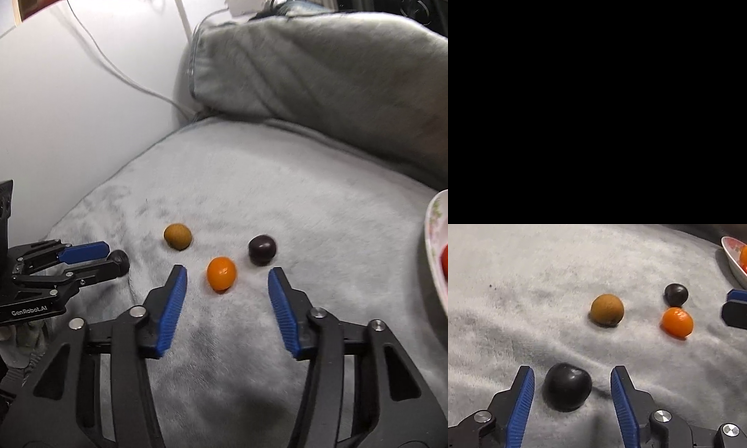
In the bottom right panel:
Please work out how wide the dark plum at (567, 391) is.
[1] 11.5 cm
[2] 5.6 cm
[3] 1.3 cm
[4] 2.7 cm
[4] 2.7 cm
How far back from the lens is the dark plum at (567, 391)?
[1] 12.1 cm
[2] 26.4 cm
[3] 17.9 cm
[1] 12.1 cm
